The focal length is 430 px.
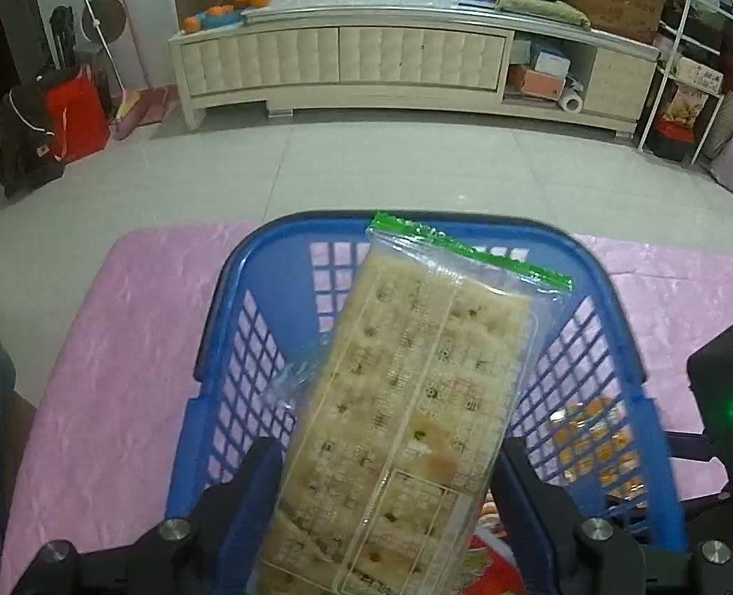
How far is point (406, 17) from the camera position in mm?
1143

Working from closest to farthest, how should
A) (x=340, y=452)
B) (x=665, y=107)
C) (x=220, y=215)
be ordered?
(x=340, y=452)
(x=220, y=215)
(x=665, y=107)

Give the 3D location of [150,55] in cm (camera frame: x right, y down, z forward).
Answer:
(-92.7, -105.6, 146.6)

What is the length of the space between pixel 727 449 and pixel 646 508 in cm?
4.3

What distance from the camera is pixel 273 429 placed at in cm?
21.7

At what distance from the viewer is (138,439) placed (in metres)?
0.26

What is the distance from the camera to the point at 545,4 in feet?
3.62

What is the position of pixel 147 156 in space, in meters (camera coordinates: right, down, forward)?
(-0.785, -0.519, 1.349)

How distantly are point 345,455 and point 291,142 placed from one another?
1.37 m

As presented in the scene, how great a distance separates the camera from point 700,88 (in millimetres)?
1102

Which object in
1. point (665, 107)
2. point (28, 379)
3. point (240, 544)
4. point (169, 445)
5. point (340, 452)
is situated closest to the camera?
point (240, 544)

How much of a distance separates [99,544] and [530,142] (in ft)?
5.01

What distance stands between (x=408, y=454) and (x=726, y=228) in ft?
5.48

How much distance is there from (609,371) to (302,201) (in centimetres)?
103.5

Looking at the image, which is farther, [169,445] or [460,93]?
[460,93]

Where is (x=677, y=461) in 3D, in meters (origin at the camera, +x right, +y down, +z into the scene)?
(0.230, 0.116, 0.239)

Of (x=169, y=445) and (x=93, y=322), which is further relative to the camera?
(x=93, y=322)

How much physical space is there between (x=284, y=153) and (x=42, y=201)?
94.6 cm

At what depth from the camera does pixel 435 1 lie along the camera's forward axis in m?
1.20

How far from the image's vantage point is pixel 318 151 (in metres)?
1.29

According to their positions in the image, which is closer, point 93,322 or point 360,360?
point 360,360

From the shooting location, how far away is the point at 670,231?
1.09 metres

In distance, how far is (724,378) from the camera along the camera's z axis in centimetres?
11.8
